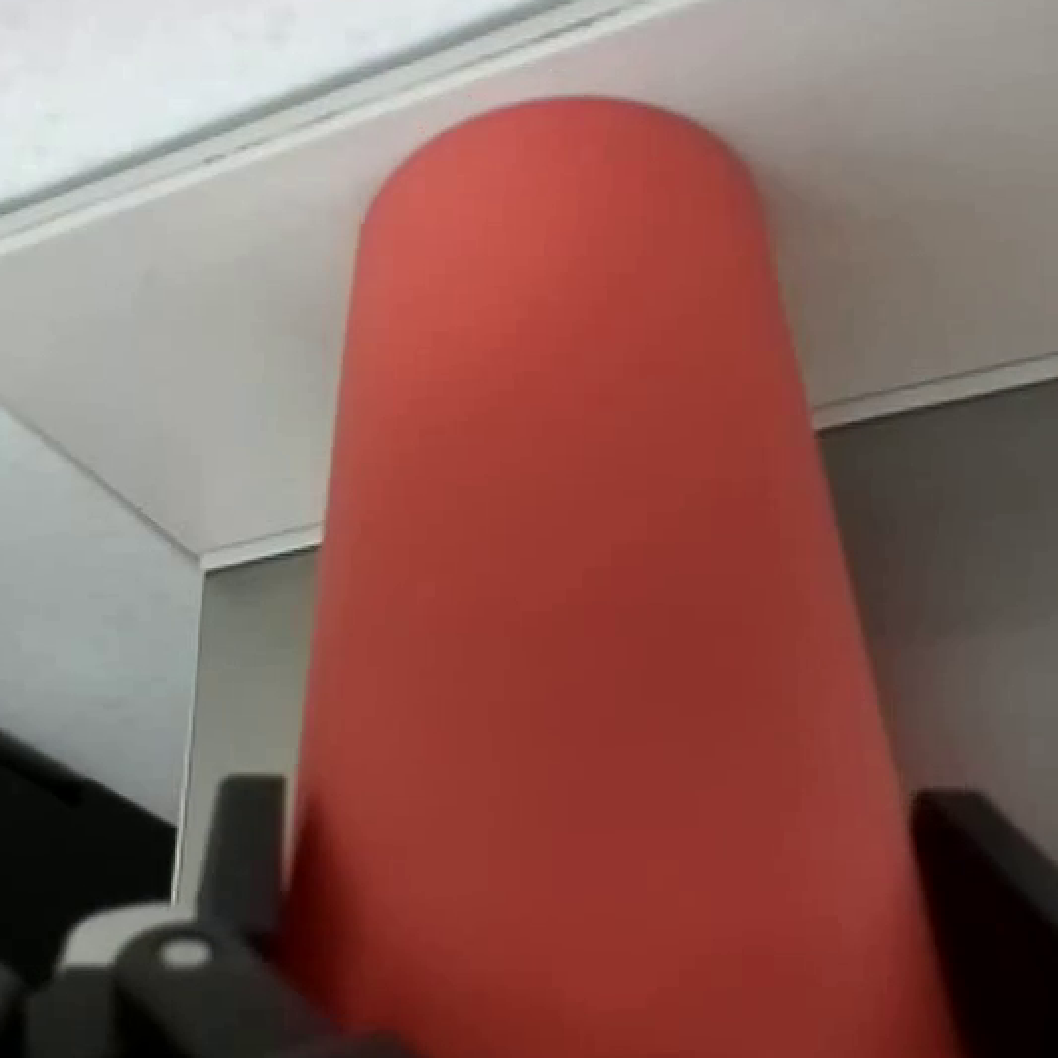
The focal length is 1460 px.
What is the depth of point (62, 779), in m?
0.481
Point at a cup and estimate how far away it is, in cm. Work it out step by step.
Location: (600, 568)
Opposite edges: (302, 737), (856, 611)
Span in the image = √((856 - 302)² + (737 - 611)²) = 568 px
Real span ≈ 6.5 cm
Distance = focal length · real span / span in the image = 1460 · 6.5 / 568 = 16.7 cm
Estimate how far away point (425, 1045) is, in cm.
13.6
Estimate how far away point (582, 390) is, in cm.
17.0
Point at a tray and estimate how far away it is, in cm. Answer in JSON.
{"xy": [945, 209], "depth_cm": 20.7}
